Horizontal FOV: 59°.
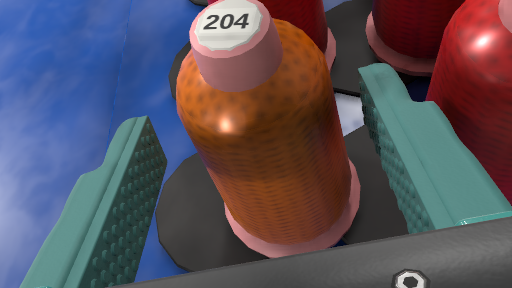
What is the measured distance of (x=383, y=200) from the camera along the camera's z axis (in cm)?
20.9

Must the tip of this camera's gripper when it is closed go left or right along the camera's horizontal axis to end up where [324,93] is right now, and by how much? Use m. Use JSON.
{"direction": "right", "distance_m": 0.020}

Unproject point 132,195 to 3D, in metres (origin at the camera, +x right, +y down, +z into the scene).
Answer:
(-0.034, 0.014, 0.126)

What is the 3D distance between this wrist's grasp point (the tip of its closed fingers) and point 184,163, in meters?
0.10

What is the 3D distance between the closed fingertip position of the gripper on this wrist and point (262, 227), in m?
0.05

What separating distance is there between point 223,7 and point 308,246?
0.11 m

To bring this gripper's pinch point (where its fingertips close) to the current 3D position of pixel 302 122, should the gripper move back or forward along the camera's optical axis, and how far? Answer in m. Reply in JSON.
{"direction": "back", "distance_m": 0.020}

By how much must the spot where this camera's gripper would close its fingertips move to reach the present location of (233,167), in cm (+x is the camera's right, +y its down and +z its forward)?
(-0.7, 1.6, -0.9)

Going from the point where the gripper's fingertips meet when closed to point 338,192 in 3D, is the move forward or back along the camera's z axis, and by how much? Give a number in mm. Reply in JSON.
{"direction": "forward", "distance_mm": 27}

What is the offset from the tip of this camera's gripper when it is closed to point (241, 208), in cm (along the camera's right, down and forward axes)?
(-0.6, 3.4, 2.1)

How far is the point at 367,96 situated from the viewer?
0.422ft

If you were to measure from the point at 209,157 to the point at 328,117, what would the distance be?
0.04 m

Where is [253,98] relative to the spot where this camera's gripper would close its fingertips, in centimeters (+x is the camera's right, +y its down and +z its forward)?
(-0.1, -0.4, -2.4)

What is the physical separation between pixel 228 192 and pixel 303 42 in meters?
0.06

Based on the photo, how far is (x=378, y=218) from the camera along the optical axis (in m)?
0.20

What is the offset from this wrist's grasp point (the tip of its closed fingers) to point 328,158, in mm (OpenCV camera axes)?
(25, 14, 4)

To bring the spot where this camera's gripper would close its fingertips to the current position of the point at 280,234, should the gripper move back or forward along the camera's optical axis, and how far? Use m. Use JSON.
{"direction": "forward", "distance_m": 0.033}

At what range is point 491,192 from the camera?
84 mm

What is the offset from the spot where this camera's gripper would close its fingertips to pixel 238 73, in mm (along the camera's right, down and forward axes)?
(-5, -10, -29)

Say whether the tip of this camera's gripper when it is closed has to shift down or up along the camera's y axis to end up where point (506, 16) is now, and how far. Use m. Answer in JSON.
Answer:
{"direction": "up", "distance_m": 0.024}
